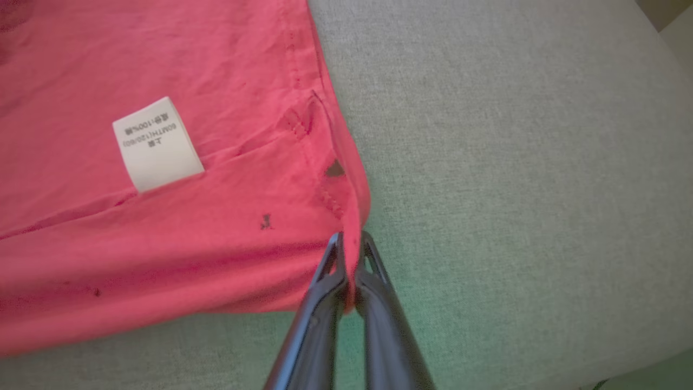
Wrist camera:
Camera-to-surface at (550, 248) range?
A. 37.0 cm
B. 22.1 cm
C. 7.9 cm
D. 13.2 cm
D
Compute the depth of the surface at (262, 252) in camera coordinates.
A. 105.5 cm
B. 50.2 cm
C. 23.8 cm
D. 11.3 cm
D
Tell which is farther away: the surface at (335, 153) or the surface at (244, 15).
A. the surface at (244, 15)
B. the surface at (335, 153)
A
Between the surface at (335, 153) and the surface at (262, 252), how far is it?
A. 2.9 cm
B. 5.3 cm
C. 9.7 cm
B
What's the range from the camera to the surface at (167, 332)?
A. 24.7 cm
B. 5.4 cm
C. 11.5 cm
C
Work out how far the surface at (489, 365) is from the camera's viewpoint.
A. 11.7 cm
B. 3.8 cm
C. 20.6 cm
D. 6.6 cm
A
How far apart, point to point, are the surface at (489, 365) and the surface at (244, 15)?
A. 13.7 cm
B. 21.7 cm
B
